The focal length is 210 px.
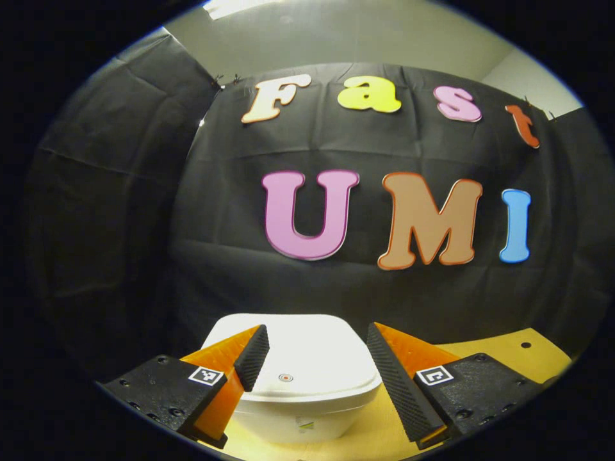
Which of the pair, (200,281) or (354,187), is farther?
(200,281)

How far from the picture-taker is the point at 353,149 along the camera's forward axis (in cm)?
54.9

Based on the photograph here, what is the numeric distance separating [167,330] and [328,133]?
1.082m

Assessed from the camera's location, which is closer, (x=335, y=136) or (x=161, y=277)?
(x=335, y=136)

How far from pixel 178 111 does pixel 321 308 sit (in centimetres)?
101.6

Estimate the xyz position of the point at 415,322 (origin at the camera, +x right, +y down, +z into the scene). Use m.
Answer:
(0.337, 0.332, 0.514)

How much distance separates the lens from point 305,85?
0.623m

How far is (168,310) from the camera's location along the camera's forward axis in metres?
0.659

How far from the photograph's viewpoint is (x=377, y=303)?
21.34 inches

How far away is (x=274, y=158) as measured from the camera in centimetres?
61.7

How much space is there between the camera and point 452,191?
456mm

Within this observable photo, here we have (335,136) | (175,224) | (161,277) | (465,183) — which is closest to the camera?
(465,183)

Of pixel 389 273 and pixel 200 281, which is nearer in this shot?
pixel 389 273

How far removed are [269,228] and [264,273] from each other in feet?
0.540

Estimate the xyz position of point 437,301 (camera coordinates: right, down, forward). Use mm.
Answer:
(395, 250, 490)

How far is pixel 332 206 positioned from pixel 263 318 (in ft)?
1.261

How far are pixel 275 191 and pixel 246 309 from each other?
475 mm

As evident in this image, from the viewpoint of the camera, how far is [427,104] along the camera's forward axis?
19.03 inches

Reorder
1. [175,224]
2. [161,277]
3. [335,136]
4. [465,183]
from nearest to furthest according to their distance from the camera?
[465,183], [335,136], [161,277], [175,224]

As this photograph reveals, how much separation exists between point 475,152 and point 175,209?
44.78 inches

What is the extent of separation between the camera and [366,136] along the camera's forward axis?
0.543m

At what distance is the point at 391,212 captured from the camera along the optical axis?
0.513 m

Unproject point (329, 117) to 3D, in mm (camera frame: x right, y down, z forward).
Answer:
(67, -432, 580)
